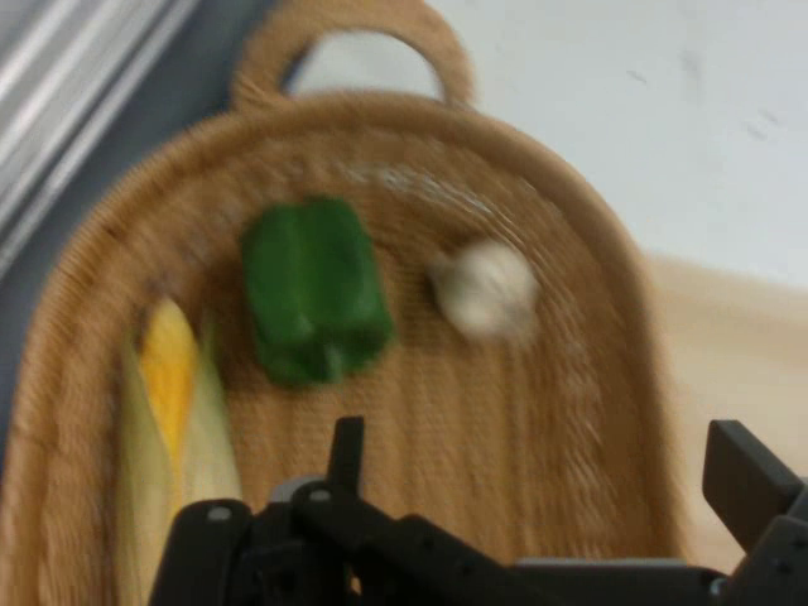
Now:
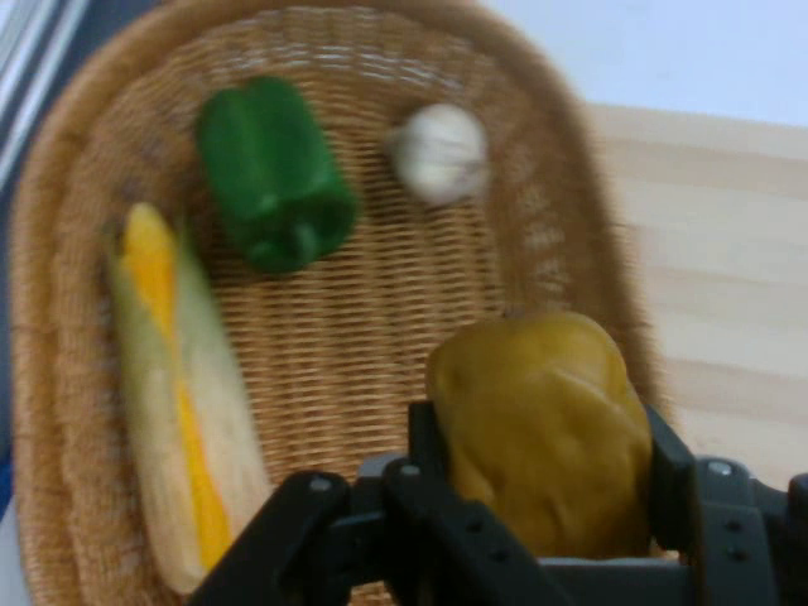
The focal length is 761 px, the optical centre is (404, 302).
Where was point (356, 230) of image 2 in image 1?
[388, 356]
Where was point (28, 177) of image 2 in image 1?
[60, 263]
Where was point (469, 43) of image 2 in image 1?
[530, 187]
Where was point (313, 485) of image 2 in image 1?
on the gripper
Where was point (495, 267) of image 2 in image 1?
[525, 415]
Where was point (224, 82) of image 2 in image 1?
[280, 190]
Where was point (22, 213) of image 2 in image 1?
[46, 300]
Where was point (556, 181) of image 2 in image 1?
[604, 339]
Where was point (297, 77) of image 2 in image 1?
[355, 194]
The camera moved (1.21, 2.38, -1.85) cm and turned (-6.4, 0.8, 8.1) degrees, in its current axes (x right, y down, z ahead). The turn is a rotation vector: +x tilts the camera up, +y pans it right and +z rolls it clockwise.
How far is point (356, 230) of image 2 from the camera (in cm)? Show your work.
Same point in image 1: (388, 356)
Lens distortion: small
With the camera's turn undone = (388, 356) rotated by (6.4, -0.8, -8.1) degrees = (379, 274)
Parallax in y = 274 - 230 = 44 px
Pixels from centre = 274 - 302 = -28 px
Depth = (focal length * move down - pixels from centre * move ahead) / parallax = (761 * 2.38 - (-28) * (-1.85)) / 44 = (1811.18 - 51.8) / 44 = 1759.38 / 44 = 40.0 cm
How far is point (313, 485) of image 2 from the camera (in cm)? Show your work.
Same point in image 1: it moves with the camera, so can't triangulate
Depth ≈ 12.9 cm
